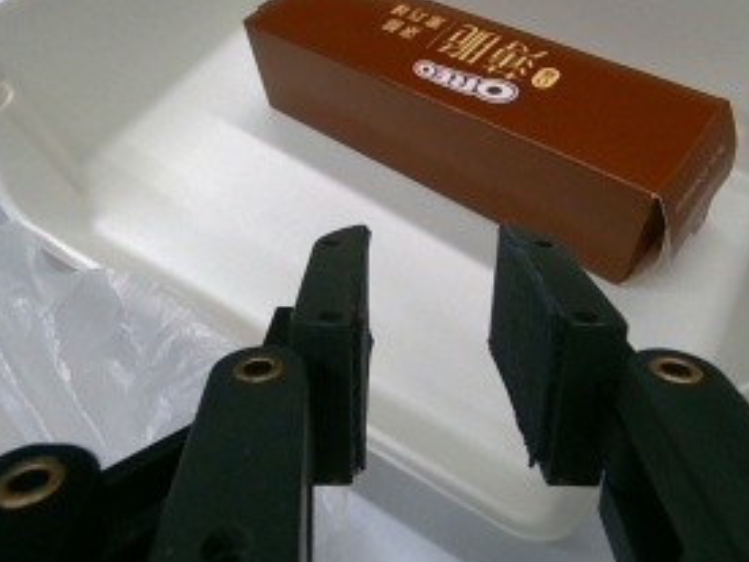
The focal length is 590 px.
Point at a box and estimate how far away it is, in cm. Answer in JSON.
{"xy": [571, 145], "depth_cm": 18.9}
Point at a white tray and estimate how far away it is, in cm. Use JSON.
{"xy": [164, 180], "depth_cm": 26.9}
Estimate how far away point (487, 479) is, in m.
0.177
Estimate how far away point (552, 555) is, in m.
0.169
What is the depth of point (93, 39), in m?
0.256
